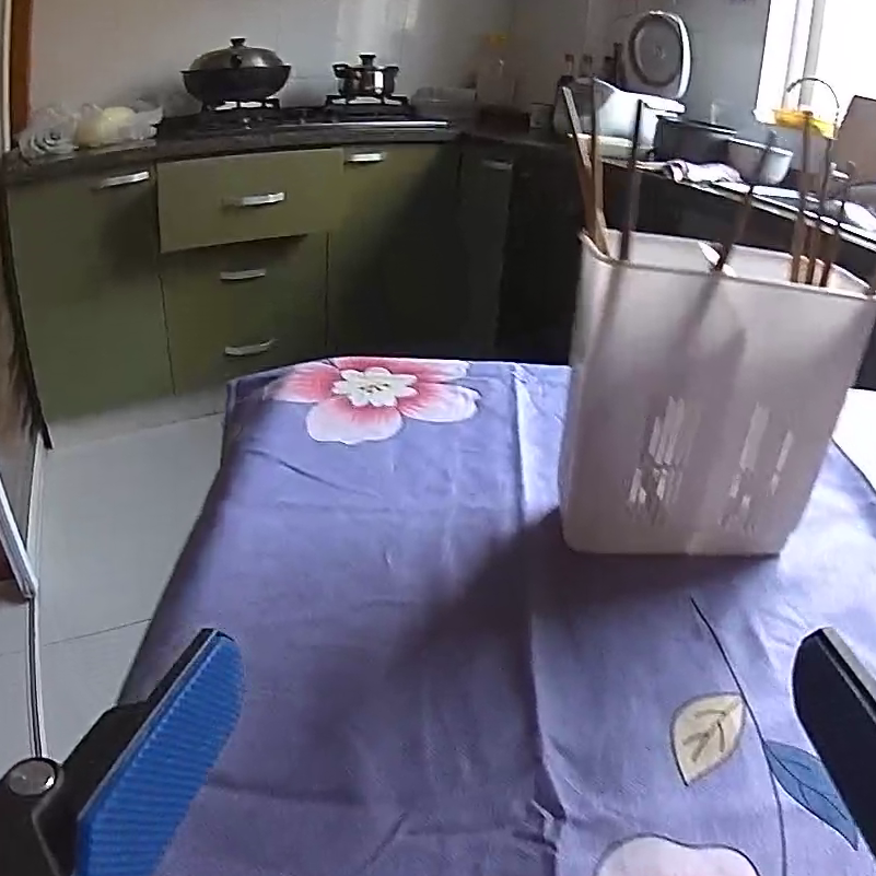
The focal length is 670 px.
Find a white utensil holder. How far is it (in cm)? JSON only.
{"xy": [708, 384], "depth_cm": 30.0}
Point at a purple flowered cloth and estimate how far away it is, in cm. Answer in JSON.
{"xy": [520, 863], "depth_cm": 20.3}
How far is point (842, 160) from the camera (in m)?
1.35
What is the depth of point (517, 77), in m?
2.23
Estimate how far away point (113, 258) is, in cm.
143.4
